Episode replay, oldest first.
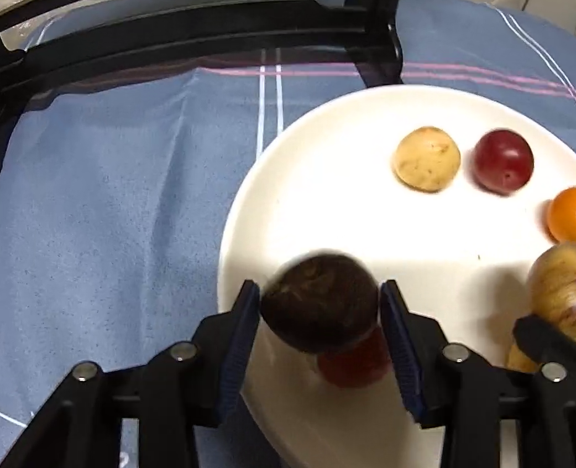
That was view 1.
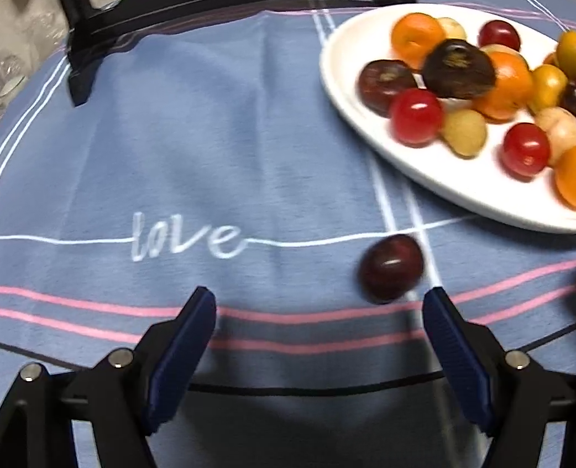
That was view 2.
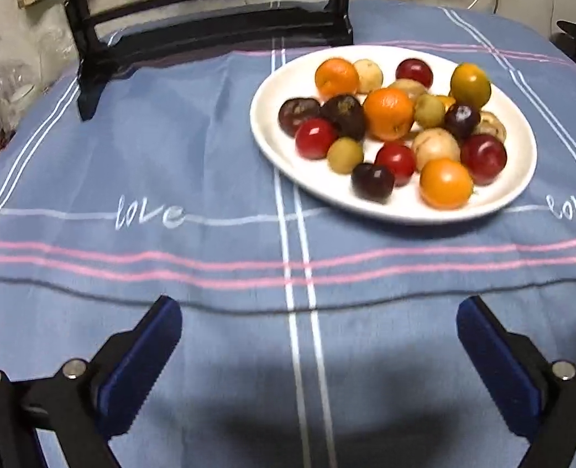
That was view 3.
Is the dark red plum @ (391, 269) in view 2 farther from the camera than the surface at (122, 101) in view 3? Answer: No
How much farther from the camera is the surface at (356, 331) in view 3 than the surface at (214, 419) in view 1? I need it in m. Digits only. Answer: 0.122
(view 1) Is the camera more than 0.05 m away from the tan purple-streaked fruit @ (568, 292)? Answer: Yes
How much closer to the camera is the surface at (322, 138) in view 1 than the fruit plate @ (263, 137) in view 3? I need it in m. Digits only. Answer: 0.062
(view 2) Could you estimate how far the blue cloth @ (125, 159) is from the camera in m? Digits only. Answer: 0.201
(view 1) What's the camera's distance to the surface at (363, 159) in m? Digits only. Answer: 0.193
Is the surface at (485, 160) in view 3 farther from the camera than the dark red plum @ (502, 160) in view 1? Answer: Yes
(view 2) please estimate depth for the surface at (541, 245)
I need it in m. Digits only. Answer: 0.143
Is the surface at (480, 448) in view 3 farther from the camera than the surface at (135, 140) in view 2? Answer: No
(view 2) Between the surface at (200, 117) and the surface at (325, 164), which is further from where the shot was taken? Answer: surface at (200, 117)
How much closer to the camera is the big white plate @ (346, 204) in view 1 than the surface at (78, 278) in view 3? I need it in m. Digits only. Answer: 0.035
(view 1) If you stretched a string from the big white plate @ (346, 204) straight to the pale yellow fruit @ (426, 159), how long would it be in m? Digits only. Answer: 0.050
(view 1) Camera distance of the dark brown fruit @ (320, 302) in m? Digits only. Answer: 0.107
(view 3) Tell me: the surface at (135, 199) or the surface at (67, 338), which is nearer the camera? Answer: surface at (67, 338)
